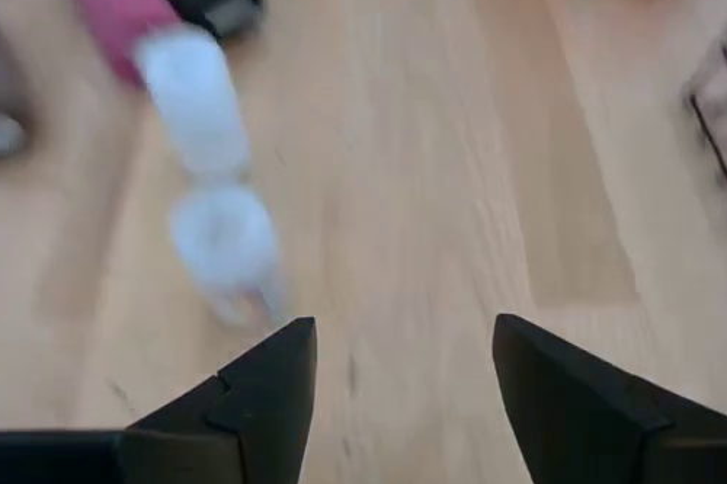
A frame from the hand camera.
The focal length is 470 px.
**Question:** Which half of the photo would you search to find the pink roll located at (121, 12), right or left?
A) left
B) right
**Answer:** A

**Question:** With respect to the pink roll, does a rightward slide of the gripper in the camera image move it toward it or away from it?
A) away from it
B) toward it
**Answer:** A

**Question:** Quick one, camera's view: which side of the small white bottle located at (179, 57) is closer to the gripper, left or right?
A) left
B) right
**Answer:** B

